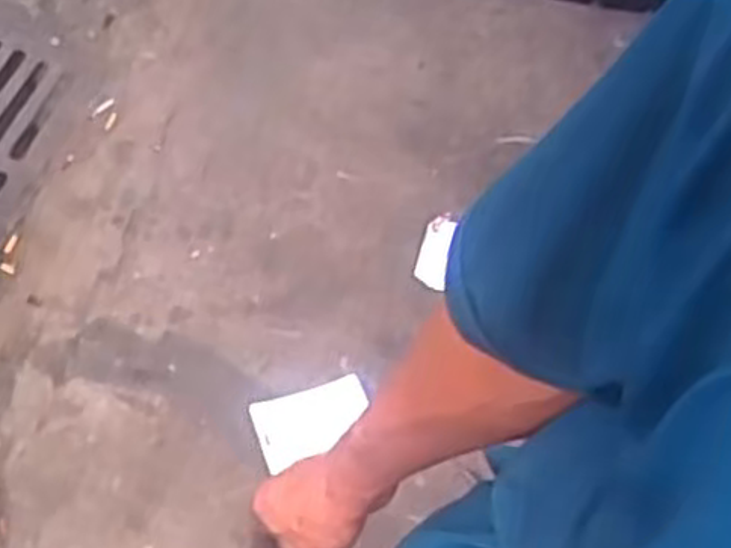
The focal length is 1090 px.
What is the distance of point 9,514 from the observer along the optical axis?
1395mm

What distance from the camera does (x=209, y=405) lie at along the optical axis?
4.820ft

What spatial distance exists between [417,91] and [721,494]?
1428mm

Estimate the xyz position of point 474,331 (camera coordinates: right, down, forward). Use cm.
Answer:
(4.3, 2.3, 45.6)

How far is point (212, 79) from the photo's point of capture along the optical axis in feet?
5.637

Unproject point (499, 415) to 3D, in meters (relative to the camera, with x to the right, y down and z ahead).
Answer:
(0.060, 0.066, 0.521)

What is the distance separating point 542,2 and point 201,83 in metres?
0.535

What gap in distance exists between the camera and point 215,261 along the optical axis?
5.185 ft

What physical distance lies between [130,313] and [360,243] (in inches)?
13.62

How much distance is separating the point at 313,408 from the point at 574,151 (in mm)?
1149

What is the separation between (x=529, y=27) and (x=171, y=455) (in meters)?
0.844

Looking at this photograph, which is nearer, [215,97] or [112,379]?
[112,379]

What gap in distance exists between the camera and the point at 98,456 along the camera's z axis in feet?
4.704

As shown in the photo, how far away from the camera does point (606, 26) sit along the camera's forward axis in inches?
67.70

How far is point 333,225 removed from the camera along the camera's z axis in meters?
1.591

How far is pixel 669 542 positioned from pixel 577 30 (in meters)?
1.474

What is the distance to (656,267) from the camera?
0.319 m

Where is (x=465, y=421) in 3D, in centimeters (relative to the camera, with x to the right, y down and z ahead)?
(4.7, 7.1, 53.3)

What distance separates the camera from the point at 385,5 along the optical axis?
1747 millimetres
